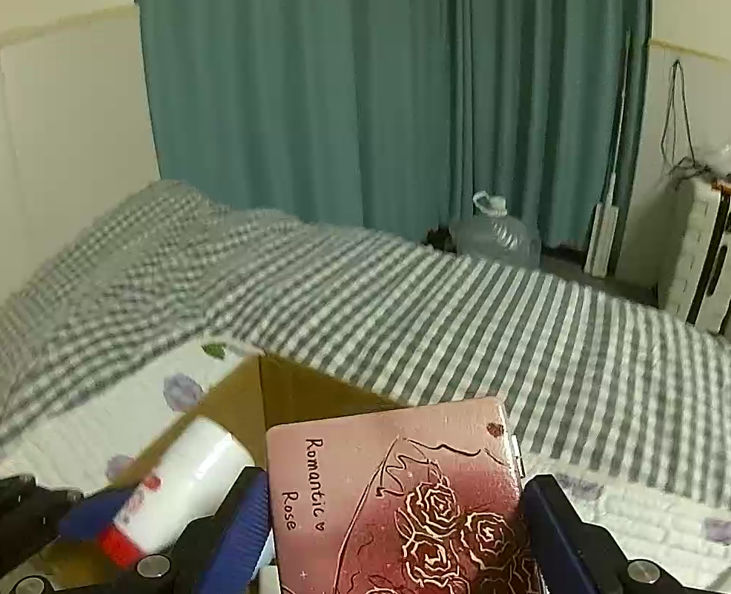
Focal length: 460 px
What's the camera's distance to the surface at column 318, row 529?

Around 0.10 meters.

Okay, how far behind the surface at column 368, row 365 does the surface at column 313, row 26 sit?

Around 0.80 meters.

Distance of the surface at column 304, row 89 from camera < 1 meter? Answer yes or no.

No.

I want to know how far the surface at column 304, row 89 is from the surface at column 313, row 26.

Around 0.22 meters.

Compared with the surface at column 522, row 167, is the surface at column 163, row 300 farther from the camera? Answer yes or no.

No.

